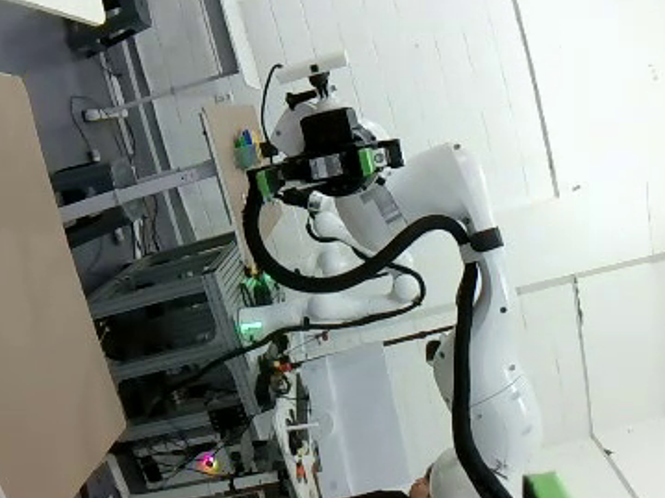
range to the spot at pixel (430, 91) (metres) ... 3.66
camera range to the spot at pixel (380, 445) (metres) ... 2.57
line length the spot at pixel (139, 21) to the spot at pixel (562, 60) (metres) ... 2.26
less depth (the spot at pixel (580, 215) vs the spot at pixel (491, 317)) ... spot at pixel (491, 317)
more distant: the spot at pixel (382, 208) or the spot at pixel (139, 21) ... spot at pixel (139, 21)
